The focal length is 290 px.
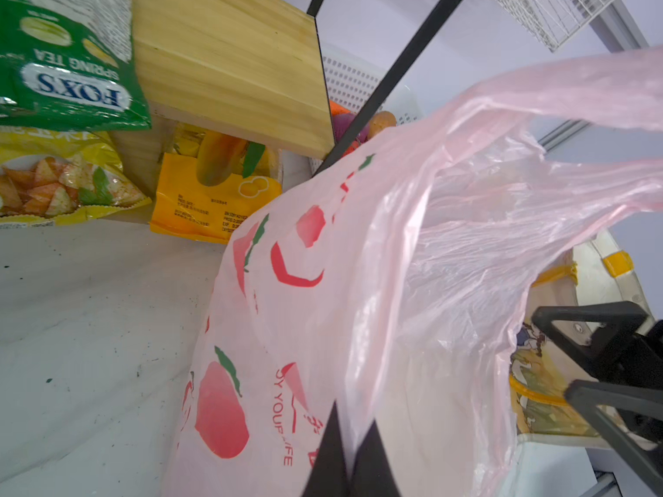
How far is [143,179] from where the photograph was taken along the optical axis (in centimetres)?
34.5

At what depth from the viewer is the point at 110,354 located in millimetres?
292

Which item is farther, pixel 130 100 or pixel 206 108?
pixel 206 108

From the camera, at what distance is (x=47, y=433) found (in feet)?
0.837

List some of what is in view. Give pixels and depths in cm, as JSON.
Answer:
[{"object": "yellow chip packet", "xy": [42, 182], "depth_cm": 27.0}]

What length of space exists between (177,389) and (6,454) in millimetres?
112

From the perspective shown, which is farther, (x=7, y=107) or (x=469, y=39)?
(x=469, y=39)

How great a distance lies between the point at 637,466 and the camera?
0.531 ft

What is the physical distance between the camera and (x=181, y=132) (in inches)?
13.58

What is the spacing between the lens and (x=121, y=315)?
1.009 feet

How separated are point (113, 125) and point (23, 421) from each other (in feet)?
0.772

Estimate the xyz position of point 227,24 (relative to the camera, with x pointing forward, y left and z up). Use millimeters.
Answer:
(279, 95, 195)

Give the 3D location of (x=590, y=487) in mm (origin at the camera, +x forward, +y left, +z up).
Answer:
(547, -514, -441)

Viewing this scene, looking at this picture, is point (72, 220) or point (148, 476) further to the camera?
point (72, 220)

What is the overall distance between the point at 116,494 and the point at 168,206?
0.762ft

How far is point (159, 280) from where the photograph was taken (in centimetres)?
33.4

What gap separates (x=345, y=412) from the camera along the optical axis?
8.2cm

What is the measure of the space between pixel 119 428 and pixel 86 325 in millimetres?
93
